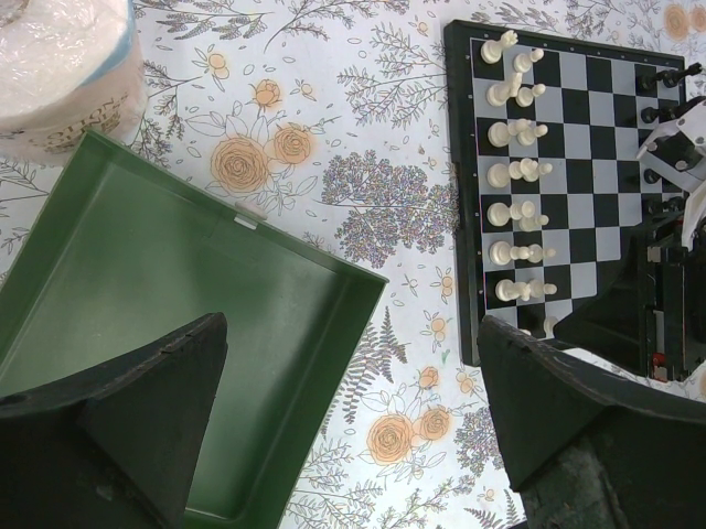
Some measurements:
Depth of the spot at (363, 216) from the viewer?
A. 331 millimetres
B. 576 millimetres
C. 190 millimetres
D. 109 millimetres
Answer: A
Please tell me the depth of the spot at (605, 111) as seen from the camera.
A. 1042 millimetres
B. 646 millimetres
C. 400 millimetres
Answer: C
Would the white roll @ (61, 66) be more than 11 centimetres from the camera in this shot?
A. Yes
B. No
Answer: A
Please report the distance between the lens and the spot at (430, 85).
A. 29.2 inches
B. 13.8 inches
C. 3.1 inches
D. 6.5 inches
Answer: B
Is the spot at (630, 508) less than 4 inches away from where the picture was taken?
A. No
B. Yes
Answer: B
